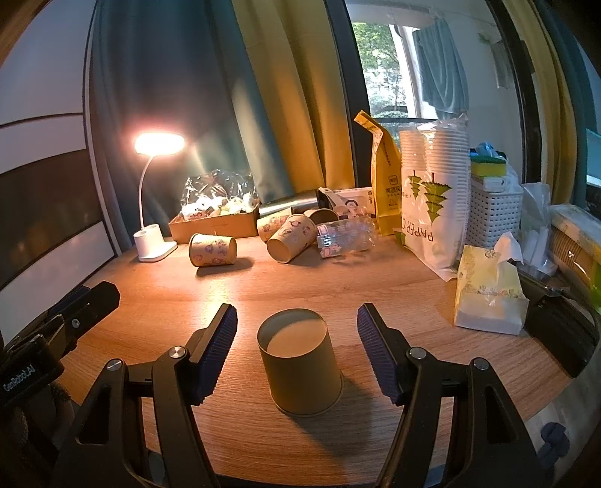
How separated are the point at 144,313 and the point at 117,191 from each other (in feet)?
1.860

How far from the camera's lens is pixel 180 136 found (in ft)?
1.664

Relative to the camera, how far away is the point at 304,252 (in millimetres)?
462

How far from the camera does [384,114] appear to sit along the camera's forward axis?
6.681 feet

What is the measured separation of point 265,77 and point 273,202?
0.325m

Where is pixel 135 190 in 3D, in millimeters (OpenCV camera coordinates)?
(-514, -179, 592)

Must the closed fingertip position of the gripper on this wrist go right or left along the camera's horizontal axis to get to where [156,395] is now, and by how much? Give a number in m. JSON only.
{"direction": "left", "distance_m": 0.044}

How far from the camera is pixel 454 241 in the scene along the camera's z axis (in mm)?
285

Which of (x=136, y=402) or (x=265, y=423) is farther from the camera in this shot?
(x=265, y=423)

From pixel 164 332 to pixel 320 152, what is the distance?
52.1cm

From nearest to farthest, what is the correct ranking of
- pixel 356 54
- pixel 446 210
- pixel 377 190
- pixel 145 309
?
pixel 446 210 → pixel 145 309 → pixel 377 190 → pixel 356 54

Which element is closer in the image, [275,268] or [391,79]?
[275,268]

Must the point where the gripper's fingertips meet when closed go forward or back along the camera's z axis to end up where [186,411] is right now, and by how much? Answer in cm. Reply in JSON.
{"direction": "back", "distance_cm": 8.2}

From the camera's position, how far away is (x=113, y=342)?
253mm

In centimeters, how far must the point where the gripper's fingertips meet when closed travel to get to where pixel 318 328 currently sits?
4.0

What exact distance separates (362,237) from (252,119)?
14.84 inches

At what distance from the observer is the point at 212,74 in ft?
1.662

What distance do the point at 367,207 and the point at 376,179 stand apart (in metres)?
0.140

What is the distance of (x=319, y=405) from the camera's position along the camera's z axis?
6.23 inches

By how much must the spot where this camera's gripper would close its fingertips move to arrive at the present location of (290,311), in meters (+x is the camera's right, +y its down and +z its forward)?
(-0.006, 0.016, 0.051)

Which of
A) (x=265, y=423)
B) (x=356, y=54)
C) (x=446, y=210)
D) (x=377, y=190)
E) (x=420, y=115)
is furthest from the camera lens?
(x=420, y=115)

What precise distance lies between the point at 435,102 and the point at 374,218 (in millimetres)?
1355

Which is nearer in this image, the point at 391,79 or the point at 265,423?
the point at 265,423

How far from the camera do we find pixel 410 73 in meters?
1.220

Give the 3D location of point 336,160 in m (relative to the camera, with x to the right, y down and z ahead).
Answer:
(0.100, -0.217, 0.556)

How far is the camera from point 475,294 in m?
0.187

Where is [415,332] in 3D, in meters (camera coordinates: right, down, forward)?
(0.133, 0.097, 0.223)
